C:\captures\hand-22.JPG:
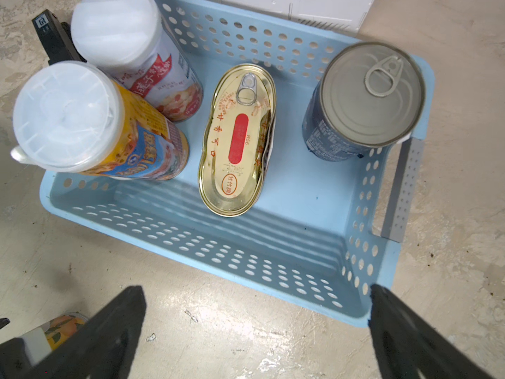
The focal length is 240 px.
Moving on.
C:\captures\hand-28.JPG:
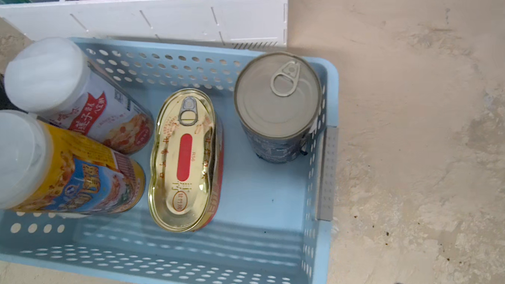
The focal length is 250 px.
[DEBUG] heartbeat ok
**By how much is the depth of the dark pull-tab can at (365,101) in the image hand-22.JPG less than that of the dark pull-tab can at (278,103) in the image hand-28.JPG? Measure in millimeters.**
38 mm

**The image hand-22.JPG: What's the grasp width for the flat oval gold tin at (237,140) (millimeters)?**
approximately 70 mm

